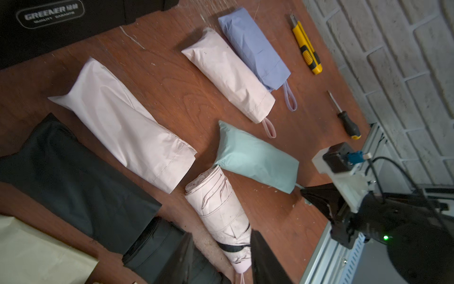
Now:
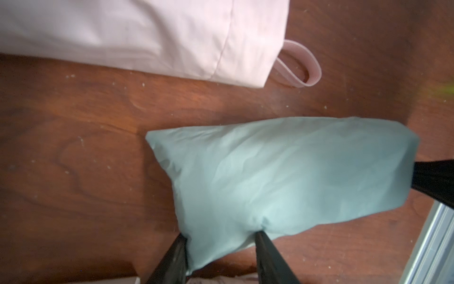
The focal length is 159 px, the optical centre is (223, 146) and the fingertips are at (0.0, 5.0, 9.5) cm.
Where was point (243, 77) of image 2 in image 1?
[255, 119]
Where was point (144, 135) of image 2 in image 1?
[217, 121]
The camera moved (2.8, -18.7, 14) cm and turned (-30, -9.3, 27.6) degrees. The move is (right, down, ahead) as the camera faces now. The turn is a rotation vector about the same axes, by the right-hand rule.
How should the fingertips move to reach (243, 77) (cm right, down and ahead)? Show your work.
Same point in image 1: (255, 119)
Lens distortion: small, but non-square pixels can throw off triangulation
Depth ≈ 7.7 cm
Right of the camera ≈ 1.0 cm
Down from the camera ≈ -3.1 cm
From the fingertips = (right, down, depth) - fingertips = (1.0, -3.1, 7.7) - (0.0, 5.0, 9.5) = (1.0, -8.1, -1.8) cm
Would closing now pinch that exact spot? no
